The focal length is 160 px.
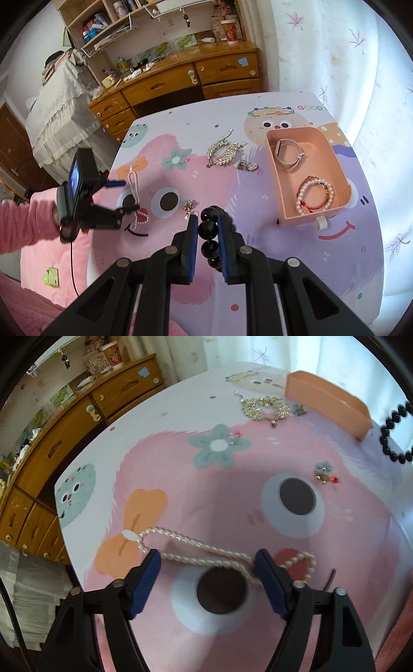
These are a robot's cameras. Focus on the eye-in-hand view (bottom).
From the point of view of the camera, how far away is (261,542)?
126 millimetres

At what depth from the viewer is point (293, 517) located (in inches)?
5.13

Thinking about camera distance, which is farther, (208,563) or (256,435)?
(256,435)

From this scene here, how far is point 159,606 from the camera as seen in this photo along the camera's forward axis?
115mm

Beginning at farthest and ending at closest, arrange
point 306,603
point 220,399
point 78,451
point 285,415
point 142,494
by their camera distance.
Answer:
1. point 78,451
2. point 220,399
3. point 285,415
4. point 142,494
5. point 306,603

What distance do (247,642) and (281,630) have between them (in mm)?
30

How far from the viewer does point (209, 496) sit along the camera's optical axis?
0.492ft

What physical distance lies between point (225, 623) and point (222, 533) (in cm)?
7.7

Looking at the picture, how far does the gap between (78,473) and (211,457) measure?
22.8cm

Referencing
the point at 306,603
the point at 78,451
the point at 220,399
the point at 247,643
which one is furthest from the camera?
the point at 78,451

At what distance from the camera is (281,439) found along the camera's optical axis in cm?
16.9

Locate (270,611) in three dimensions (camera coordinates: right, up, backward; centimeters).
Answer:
(5.1, -8.0, -10.2)

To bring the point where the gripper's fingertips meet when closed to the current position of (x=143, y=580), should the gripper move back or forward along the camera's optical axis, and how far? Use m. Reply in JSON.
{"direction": "back", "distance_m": 0.047}

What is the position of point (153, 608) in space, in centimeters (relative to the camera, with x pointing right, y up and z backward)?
(-4.6, -8.4, -11.5)

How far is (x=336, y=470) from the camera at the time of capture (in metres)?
0.14

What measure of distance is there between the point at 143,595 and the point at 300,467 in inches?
7.37

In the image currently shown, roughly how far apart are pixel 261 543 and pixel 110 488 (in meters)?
0.18

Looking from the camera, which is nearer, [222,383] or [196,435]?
[196,435]

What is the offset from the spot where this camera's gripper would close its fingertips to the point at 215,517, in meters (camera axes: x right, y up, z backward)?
(0.008, 0.029, -0.010)

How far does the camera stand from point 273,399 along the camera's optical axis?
192mm

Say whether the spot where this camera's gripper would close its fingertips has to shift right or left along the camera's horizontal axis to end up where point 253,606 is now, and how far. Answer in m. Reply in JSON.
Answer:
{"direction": "right", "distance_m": 0.038}

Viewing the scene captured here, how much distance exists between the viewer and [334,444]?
6.24 inches

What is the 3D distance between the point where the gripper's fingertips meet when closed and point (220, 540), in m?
0.02

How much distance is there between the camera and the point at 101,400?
421 mm

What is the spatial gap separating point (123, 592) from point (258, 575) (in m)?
0.09

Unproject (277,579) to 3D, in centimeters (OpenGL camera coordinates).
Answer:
(4.0, -3.8, -7.7)

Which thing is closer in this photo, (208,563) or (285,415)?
(208,563)
